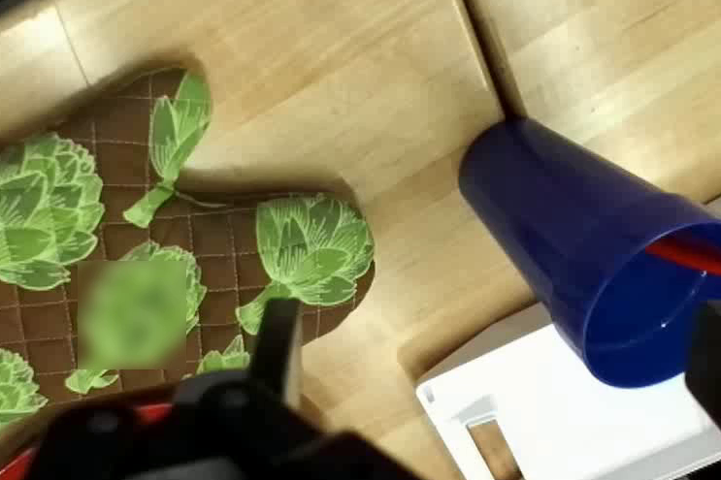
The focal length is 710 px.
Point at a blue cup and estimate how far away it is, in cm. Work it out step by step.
Position in the image: (574, 215)
Edges: (556, 326), (632, 174)
Apparent size = sqrt((632 - 556)^2 + (326 - 174)^2) = 170 px
Physical size: about 8.0 cm
Distance from the camera = focal length * physical size / apparent size = 710 * 8.0 / 170 = 33.4 cm
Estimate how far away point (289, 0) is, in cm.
34.1
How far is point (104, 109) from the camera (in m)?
0.320
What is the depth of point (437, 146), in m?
0.405
